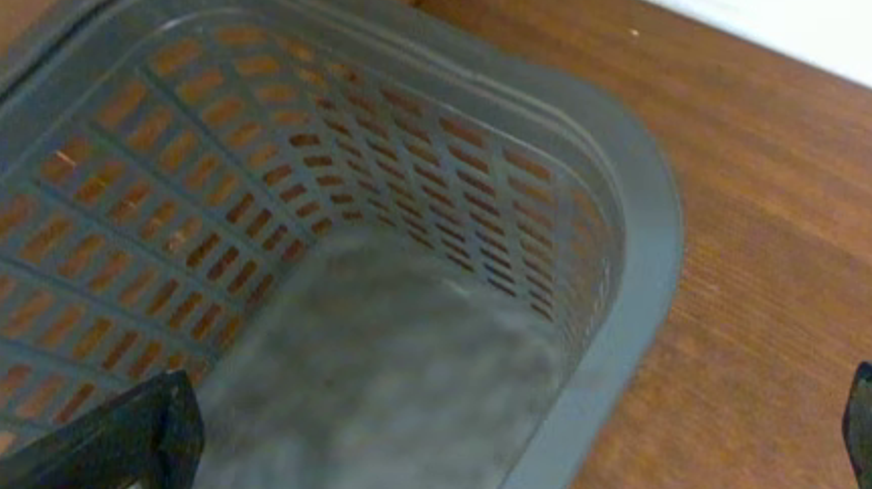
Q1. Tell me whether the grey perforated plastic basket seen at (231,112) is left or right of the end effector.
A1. Left.

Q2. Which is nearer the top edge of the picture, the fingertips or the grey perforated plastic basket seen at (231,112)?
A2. The grey perforated plastic basket seen at (231,112).

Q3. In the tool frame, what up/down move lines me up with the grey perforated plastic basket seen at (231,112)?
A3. Down: 7.0 cm.

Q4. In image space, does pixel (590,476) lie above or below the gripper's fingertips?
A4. Below.

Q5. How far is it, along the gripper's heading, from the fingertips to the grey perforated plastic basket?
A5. 30.1 cm.

